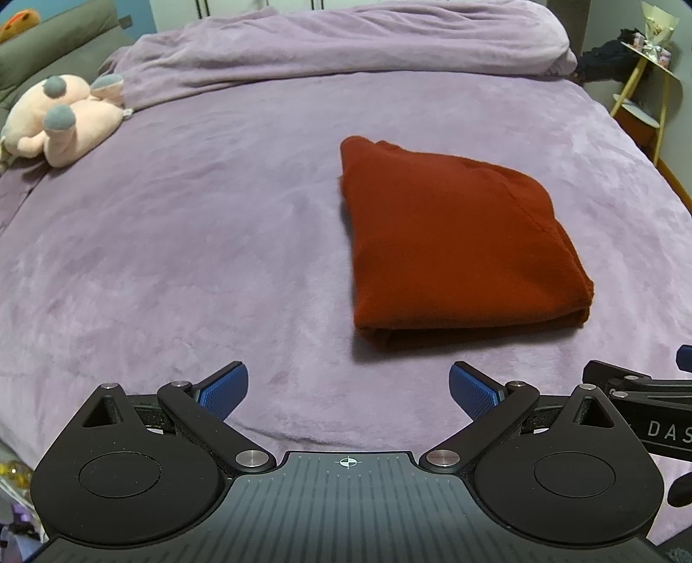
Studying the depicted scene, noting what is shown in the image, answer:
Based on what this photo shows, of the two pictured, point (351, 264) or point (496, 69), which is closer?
point (351, 264)

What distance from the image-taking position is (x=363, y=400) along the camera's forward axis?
234 millimetres

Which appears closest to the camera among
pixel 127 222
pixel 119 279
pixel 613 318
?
pixel 613 318

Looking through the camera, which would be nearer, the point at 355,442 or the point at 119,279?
the point at 355,442

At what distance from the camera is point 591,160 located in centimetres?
41.8

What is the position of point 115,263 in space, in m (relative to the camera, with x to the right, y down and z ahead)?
(-0.303, -0.031, 0.346)

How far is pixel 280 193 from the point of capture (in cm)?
39.3

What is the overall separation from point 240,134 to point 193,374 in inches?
16.90

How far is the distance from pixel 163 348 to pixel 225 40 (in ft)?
2.887

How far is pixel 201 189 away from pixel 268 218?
0.138m

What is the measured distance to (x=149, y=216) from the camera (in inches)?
15.49

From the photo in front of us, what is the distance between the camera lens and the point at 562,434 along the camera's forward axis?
2.45 inches

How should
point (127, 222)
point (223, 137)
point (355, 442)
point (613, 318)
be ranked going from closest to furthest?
point (355, 442)
point (613, 318)
point (127, 222)
point (223, 137)

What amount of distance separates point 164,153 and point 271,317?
1.469 ft

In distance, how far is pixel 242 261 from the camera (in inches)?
13.06

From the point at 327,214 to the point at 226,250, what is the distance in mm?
120

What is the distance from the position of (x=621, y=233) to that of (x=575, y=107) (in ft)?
1.514

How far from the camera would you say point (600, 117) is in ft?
1.732

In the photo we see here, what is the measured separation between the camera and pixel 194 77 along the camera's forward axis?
670 millimetres

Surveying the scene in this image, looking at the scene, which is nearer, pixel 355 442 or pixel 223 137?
pixel 355 442

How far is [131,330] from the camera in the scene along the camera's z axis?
287 mm

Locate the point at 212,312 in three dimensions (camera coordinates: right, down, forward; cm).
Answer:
(-13.1, 2.3, 29.6)

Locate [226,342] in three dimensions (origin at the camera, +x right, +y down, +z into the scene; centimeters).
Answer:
(-10.9, 4.9, 27.7)
